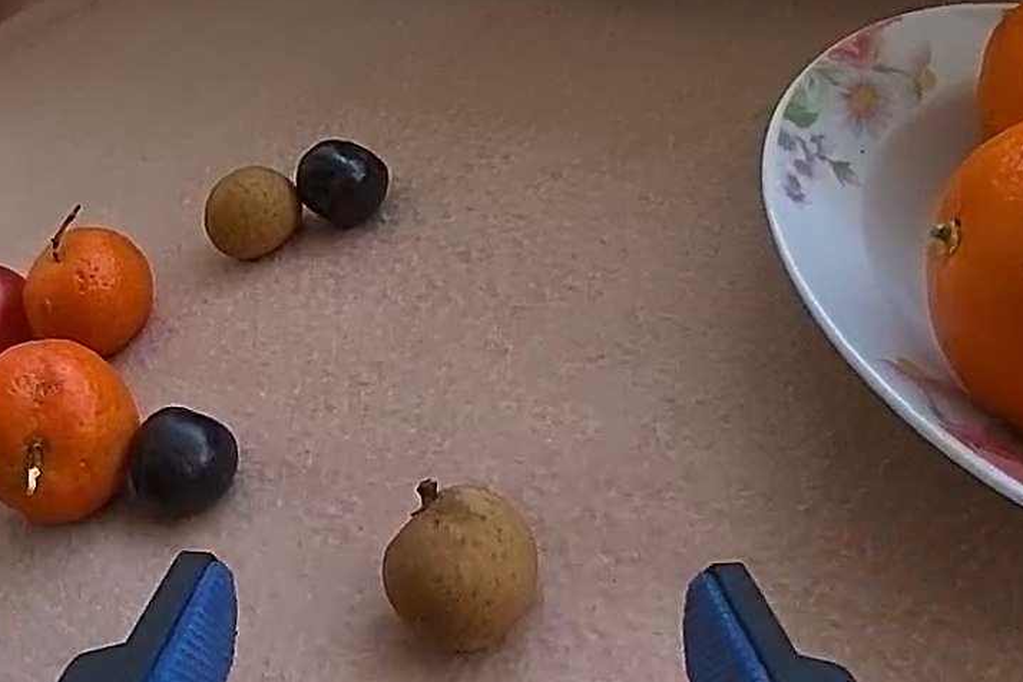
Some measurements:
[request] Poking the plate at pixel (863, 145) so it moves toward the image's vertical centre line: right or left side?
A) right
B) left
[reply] A) right
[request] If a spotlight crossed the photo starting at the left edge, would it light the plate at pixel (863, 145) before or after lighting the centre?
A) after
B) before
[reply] A) after
